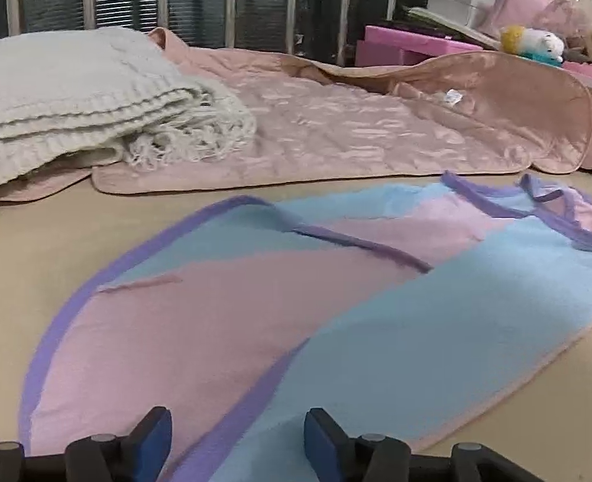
Depth-wise, of the folded cream knit throw seen at x=61, y=106 and the quilted pink blanket seen at x=357, y=128, the nearer is the folded cream knit throw.
Straight-line distance, the spot at pixel x=407, y=352 to the folded cream knit throw seen at x=61, y=106: 330 mm.
The 3D distance between the quilted pink blanket seen at x=357, y=128 and the pink-and-blue dress seen at x=298, y=313 comes to 367 mm.
The depth at the pink-and-blue dress seen at x=298, y=313 is 227 mm.
Going straight from the spot at pixel x=566, y=119 to the spot at pixel x=141, y=47 covers 607 mm.
Out of the spot at pixel x=290, y=29 and the spot at pixel x=553, y=212, the one further from the camera is the spot at pixel x=290, y=29.
From the lens, the spot at pixel x=141, y=47 is about 431 mm away.
